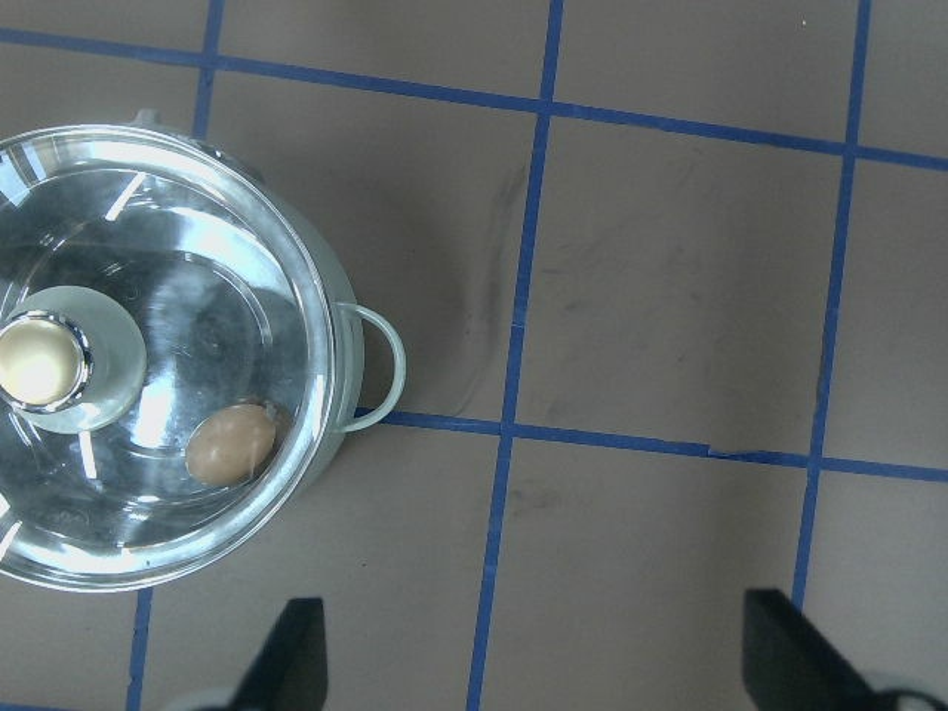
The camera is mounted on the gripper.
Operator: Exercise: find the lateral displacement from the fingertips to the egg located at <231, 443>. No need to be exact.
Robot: left: 155 millimeters
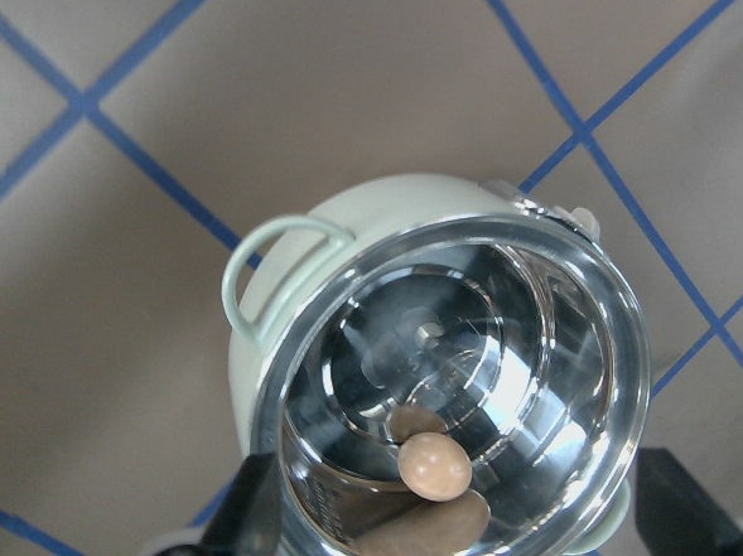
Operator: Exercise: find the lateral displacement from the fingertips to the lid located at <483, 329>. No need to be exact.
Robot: right: 44 millimeters
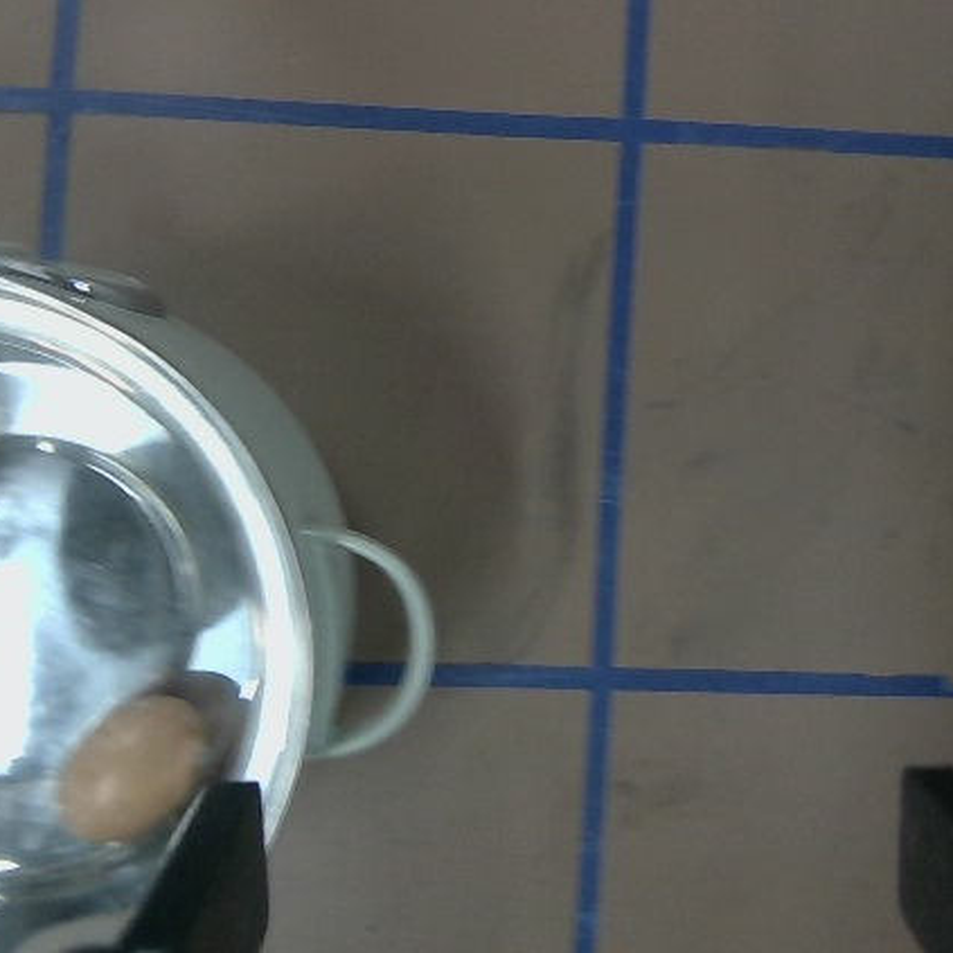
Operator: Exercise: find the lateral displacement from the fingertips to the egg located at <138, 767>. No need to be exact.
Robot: left: 128 millimeters
